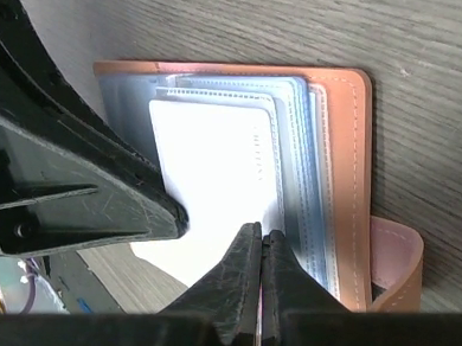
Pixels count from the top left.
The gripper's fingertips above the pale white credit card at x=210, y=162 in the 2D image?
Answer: Nope.
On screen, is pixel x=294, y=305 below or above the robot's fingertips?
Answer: Below.
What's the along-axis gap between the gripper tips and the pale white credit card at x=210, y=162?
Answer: Approximately 2.5 cm.
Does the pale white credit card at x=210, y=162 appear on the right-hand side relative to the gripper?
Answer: Nope
